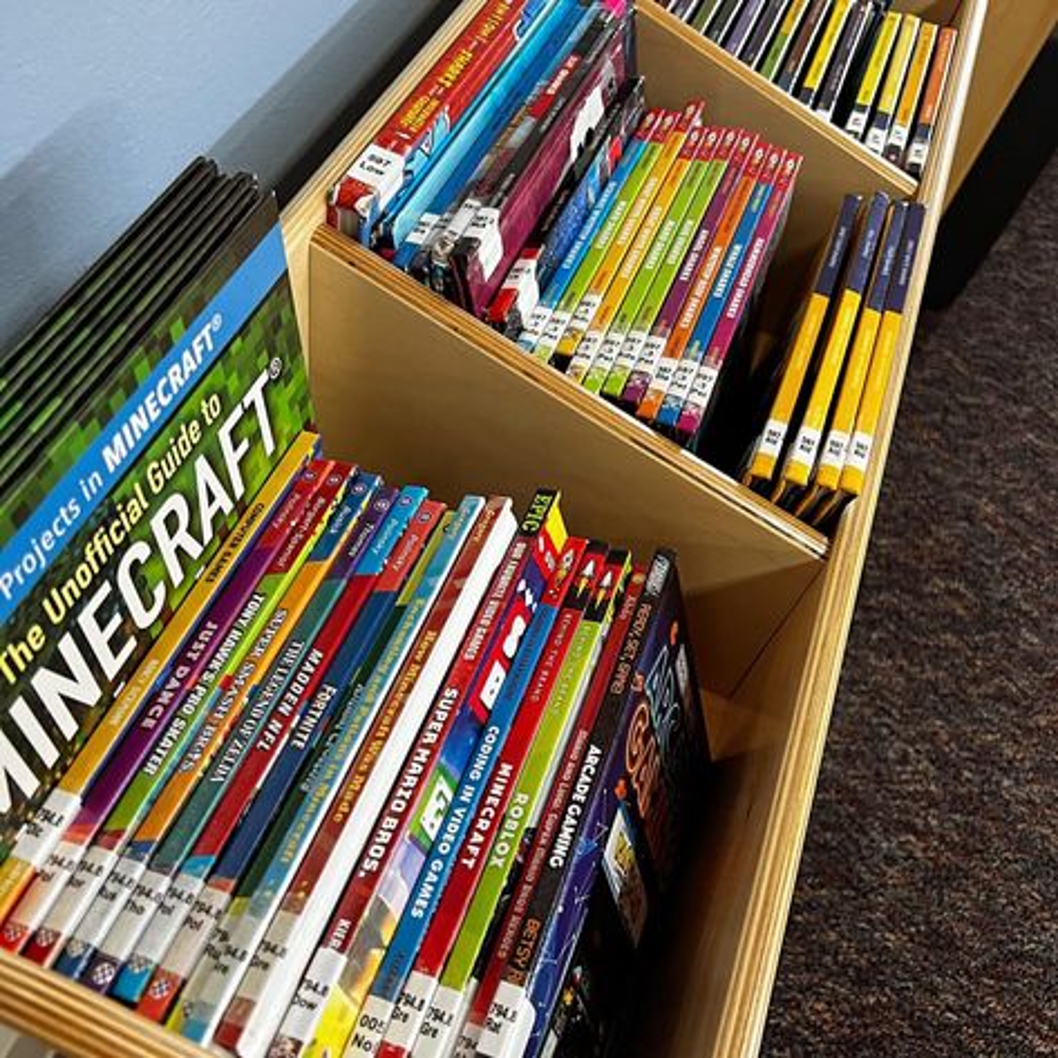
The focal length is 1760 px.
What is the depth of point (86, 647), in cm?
77.7
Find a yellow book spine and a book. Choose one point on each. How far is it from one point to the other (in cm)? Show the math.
Yellow book spine: at (620, 244), depth: about 103.8 cm
Book: at (855, 367), depth: about 100.7 cm
Difference in the image plane: about 15.2 cm
Depth difference = 103.8 - 100.7 = 3.1 cm
Total distance = sqrt(difference in the image plane^2 + depth difference^2) = sqrt(15.2^2 + 3.1^2) = 15.5 cm
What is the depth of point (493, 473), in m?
1.015
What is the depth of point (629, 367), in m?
0.976
